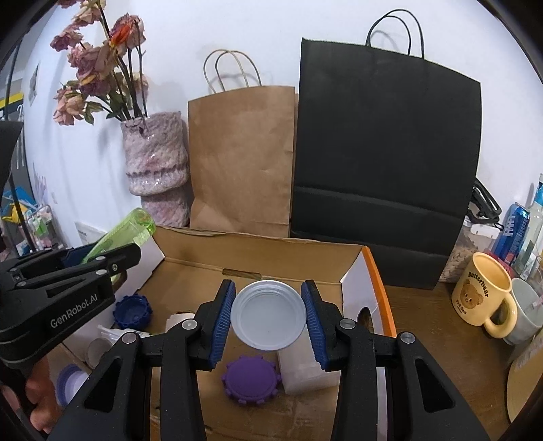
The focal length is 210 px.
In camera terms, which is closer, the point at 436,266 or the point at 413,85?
the point at 413,85

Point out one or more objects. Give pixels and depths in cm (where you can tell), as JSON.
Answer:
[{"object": "white lid", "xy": [268, 314], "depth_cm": 10.1}, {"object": "white mug", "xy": [527, 312]}]

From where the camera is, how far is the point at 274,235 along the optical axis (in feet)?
1.084

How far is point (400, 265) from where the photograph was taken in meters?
0.253

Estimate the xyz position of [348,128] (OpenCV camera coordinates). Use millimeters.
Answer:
(92, -117, 206)

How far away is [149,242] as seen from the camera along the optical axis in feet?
0.941

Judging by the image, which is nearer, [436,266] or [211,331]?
[211,331]

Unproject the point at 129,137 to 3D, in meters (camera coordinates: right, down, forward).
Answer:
(-0.239, -0.160, 0.274)

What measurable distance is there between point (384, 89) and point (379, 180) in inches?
4.43

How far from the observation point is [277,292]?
0.109 metres

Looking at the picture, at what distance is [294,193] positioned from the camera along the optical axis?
26.1 centimetres

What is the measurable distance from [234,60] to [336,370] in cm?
42.8

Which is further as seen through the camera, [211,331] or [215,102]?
[215,102]

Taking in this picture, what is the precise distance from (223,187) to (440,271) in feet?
1.233

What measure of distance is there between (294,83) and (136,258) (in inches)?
13.09

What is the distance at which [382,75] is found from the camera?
0.162 metres

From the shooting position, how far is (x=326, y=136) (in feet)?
0.717

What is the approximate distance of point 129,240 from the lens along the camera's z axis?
6.09 inches
